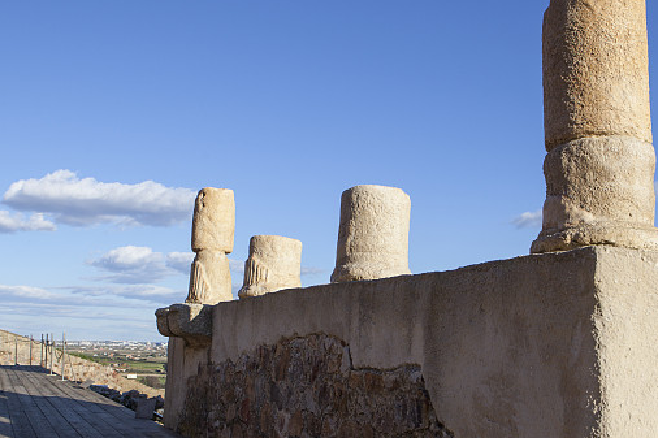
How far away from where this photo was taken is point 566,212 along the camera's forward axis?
3.00 m

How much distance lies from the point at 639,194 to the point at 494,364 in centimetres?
89

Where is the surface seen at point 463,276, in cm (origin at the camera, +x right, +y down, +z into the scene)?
(57, 24, 318)

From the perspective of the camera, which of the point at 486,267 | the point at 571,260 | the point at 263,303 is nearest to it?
the point at 571,260

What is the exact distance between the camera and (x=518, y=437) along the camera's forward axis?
2.75 m

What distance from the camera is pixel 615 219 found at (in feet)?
9.57

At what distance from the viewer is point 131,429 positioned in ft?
24.5

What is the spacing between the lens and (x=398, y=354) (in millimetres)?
3634

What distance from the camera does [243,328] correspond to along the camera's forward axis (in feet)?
19.6

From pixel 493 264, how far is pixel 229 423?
3.59 m

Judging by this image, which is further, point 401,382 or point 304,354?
point 304,354

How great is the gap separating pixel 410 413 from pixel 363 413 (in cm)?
45

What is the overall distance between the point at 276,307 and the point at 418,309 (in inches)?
75.6

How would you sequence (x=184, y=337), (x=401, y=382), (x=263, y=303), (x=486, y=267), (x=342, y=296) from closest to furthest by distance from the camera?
(x=486, y=267)
(x=401, y=382)
(x=342, y=296)
(x=263, y=303)
(x=184, y=337)

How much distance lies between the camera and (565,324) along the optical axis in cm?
253

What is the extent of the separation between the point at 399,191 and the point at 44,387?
9944mm

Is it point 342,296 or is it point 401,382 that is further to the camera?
point 342,296

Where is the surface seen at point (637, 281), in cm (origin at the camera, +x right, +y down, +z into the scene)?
(102, 21, 247)

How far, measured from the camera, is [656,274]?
8.23ft

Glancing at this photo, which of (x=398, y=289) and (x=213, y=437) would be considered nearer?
(x=398, y=289)

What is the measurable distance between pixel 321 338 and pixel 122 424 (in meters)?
4.27

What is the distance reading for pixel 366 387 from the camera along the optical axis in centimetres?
389

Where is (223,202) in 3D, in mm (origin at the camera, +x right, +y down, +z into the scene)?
(-1114, -174, 7985)
